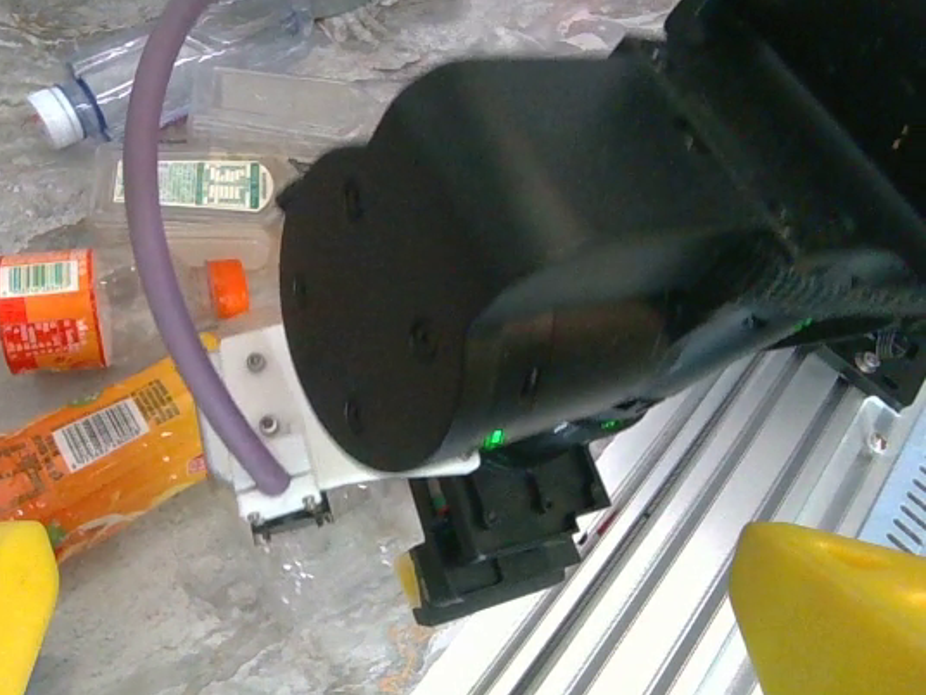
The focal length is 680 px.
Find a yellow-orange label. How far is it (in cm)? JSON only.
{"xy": [45, 291], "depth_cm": 29.9}
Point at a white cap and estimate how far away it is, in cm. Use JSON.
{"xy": [59, 121], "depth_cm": 37.2}
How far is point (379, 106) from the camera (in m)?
0.463
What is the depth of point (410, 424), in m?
0.107
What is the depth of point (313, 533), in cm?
32.6
